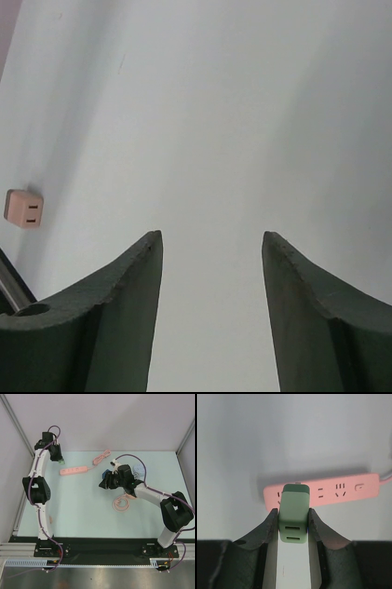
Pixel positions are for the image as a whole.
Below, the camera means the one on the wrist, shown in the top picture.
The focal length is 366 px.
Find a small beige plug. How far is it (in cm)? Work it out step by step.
Location: (23, 207)
Edge pixels: (4, 206), (43, 211)
Size in the image = sqrt((43 - 4)^2 + (211 - 206)^2) = 39 px
Real size: about 5.0 cm
Depth = focal length * real size / size in the image = 366 * 5.0 / 39 = 46.9 cm
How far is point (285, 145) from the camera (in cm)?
26.8
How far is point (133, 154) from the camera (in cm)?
36.6
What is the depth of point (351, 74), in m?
0.241
